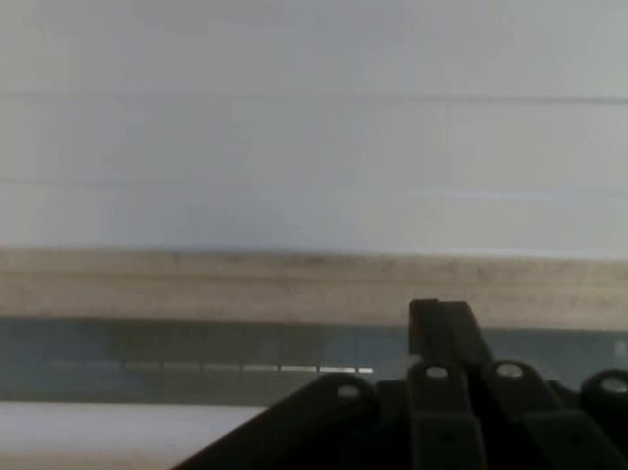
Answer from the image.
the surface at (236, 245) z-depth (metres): 0.233
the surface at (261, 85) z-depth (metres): 0.258
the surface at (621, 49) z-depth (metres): 0.266
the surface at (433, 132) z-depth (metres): 0.251
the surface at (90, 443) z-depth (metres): 0.227
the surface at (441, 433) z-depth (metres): 0.113
